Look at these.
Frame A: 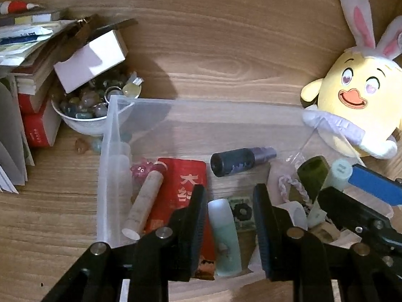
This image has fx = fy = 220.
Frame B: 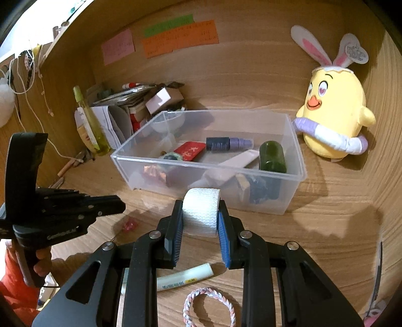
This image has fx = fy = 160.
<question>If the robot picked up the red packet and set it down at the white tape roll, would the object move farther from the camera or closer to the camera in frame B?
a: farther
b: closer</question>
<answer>b</answer>
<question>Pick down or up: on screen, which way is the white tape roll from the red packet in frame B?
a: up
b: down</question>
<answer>b</answer>
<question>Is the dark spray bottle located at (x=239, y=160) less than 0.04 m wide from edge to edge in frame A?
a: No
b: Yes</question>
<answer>b</answer>
